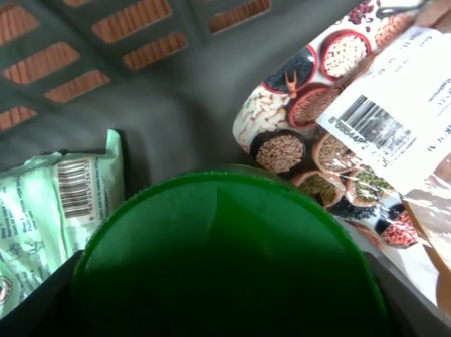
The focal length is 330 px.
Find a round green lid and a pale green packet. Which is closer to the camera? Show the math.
Round green lid: at (220, 256), depth ≈ 6.8 cm
Pale green packet: at (28, 213), depth ≈ 13.5 cm
Depths: 6.8 < 13.5
Closer to the camera: round green lid
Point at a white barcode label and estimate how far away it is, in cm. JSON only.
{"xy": [413, 106], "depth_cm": 11.1}
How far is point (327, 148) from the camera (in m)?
0.116
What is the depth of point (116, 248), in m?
0.070
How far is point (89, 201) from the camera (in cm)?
13.4
